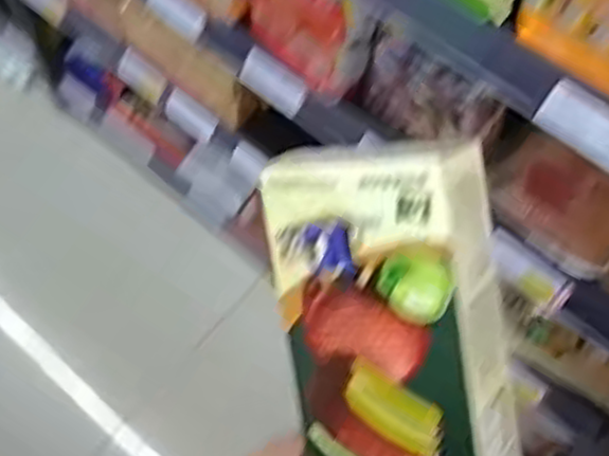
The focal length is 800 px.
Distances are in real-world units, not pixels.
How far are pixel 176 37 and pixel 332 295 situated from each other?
0.830 meters

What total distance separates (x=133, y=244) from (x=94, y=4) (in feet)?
1.816

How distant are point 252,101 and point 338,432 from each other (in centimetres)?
76.6

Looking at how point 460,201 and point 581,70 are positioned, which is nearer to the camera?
point 460,201

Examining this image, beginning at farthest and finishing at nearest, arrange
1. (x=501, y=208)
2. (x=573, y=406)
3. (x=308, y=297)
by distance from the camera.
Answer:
(x=573, y=406) → (x=501, y=208) → (x=308, y=297)

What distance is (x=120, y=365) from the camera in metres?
1.625

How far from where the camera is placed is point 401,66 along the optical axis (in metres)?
0.846

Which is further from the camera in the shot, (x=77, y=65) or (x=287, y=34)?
(x=77, y=65)

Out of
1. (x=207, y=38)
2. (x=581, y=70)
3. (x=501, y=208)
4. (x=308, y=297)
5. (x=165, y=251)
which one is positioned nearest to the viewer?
(x=308, y=297)

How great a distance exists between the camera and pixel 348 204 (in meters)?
0.428

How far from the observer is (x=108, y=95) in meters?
1.639

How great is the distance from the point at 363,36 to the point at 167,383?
0.951 meters

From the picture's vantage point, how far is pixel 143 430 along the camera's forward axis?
1.599 m

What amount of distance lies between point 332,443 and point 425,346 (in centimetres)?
9.7

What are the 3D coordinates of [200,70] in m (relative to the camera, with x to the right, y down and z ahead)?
(-0.158, -0.240, 1.190)

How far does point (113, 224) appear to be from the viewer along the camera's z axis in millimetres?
1633

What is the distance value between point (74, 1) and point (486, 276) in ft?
3.389

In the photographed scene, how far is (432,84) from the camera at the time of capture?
802 mm

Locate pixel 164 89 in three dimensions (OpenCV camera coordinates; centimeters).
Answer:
(-23.0, -22.9, 129.3)

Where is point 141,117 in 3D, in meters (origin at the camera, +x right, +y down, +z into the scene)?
(-0.329, -0.224, 1.592)

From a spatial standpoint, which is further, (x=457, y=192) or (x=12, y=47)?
(x=12, y=47)

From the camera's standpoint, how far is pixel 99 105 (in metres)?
1.667

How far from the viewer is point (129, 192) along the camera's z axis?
1.626m
